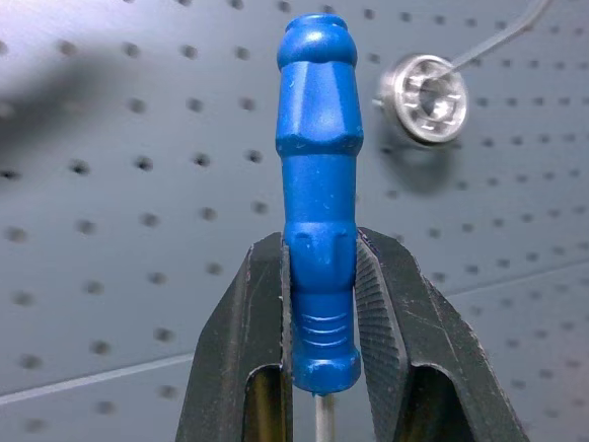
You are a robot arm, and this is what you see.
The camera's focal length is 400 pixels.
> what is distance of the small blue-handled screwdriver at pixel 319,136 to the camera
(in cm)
9.0 cm
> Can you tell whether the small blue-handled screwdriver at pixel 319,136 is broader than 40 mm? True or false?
false
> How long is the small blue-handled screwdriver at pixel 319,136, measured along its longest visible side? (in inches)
3.6 in
